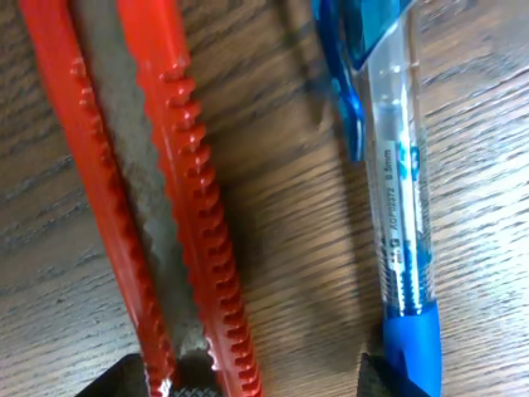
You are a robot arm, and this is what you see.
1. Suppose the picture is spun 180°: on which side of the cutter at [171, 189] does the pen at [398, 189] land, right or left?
left
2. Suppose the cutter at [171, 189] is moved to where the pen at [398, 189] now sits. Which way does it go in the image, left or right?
right
